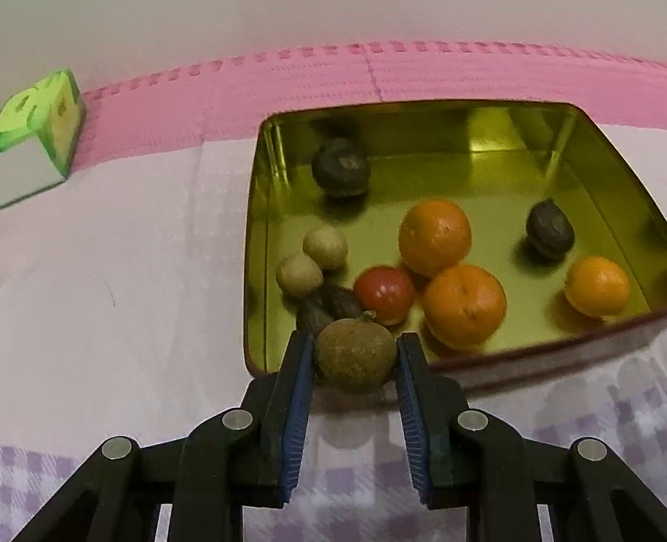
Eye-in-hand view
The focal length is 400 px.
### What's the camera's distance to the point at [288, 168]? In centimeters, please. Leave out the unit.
27.8

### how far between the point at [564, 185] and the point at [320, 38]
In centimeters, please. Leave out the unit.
30.1

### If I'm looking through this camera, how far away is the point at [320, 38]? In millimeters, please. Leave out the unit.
390

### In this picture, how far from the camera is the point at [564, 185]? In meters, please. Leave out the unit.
0.261

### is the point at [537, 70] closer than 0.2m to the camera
No

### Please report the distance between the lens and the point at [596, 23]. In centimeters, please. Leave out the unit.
35.8

